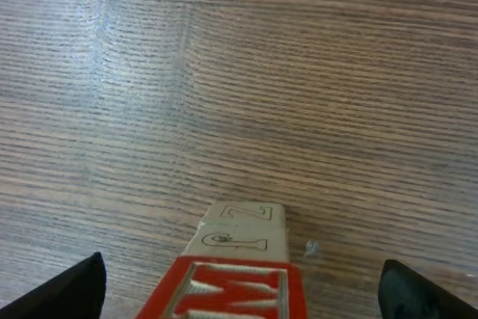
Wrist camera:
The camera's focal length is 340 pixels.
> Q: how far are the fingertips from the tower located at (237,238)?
~1.1 cm
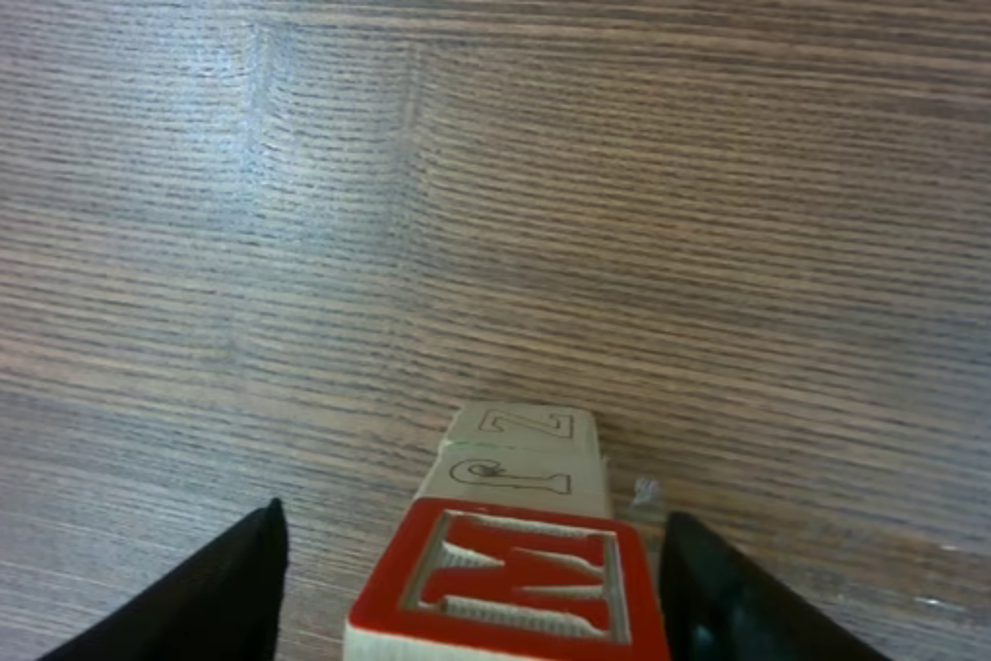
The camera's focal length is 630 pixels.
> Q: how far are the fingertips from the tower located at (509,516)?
~1.5 cm
